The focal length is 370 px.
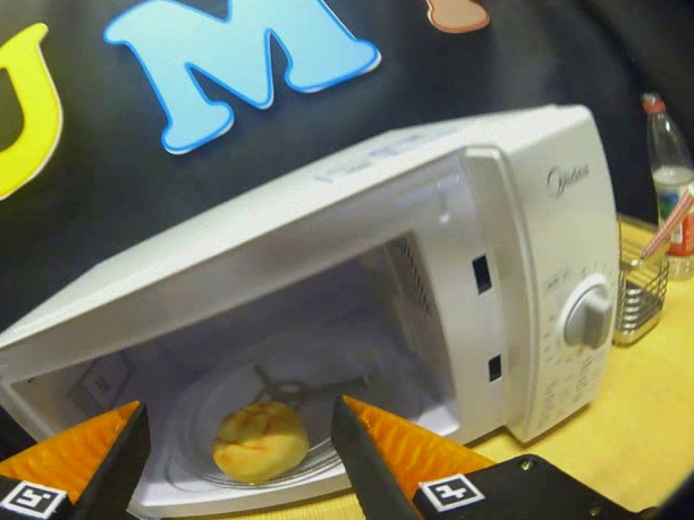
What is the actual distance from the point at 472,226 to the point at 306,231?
7.8cm

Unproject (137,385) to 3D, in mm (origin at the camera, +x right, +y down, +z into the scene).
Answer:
(-208, 153, 319)

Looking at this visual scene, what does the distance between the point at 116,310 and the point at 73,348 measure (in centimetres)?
3.9

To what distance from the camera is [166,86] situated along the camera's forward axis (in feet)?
1.412

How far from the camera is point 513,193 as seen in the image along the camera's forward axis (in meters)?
0.150

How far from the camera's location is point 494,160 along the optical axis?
14.7cm

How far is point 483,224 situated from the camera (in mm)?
167

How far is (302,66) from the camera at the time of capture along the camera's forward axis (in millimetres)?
457

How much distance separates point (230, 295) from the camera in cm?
14.8

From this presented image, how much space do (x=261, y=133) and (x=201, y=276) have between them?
0.401 meters

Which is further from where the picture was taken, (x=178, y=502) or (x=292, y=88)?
(x=292, y=88)

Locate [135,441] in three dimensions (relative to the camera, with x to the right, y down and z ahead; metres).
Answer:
(-0.072, 0.079, 0.105)

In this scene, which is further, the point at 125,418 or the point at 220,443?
the point at 220,443

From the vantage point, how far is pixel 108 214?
0.454 metres

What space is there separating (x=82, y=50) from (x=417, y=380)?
0.667 m

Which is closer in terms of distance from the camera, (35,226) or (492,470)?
(492,470)

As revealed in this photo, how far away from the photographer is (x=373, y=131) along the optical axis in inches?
19.81
